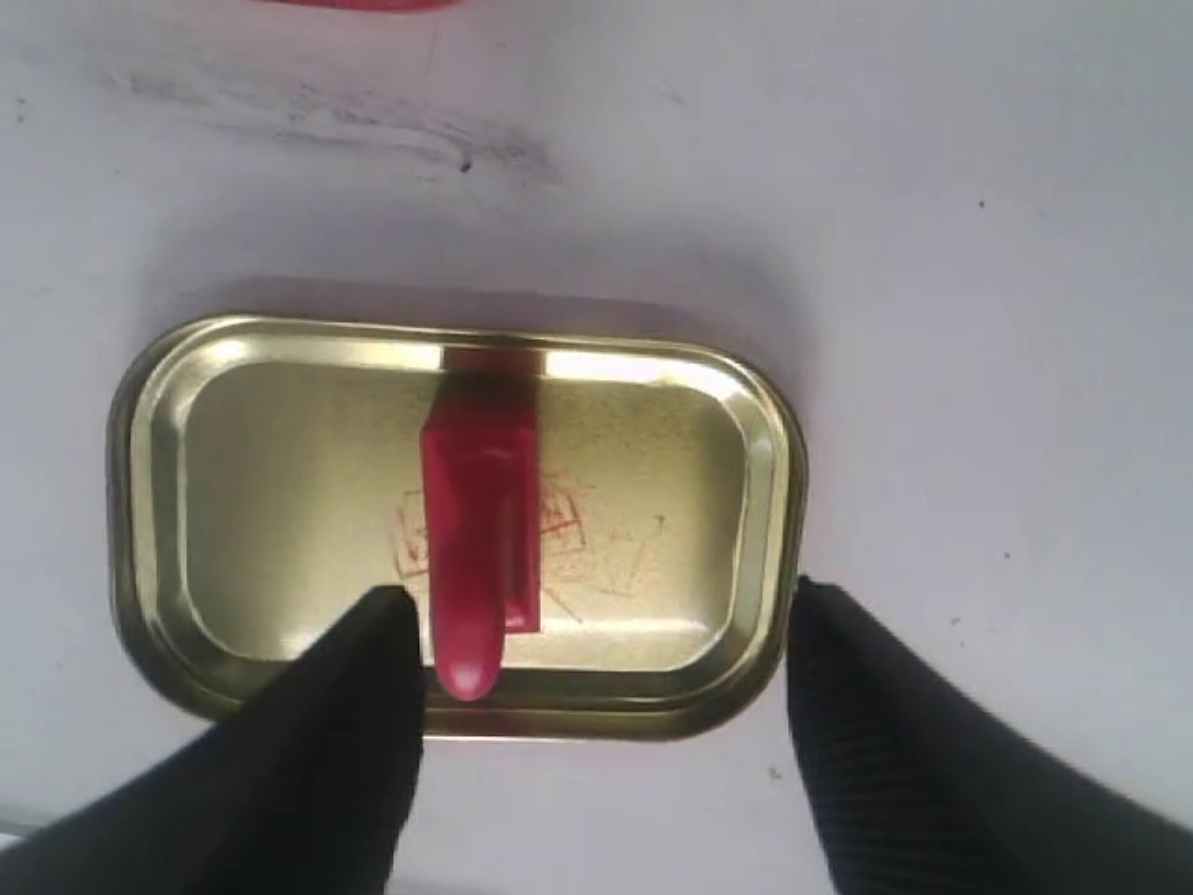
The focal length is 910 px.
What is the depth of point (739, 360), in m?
0.183
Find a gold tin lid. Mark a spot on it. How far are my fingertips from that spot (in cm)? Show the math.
Where the fingertips would meet: pixel (606, 650), depth ≈ 12.0 cm
Gold tin lid: pixel (263, 439), depth ≈ 18.4 cm
Ahead = object depth - fingertip depth = 18.4 - 12.0 = 6.4 cm
Right of the fingertips ≈ -6.8 cm
Down from the fingertips ≈ -2.5 cm
Straight-line distance = √(ahead² + right² + down²) = √(6.4² + (-6.8)² + (-2.5)²) = 9.7 cm
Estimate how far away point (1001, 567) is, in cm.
19.8
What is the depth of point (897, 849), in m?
0.081
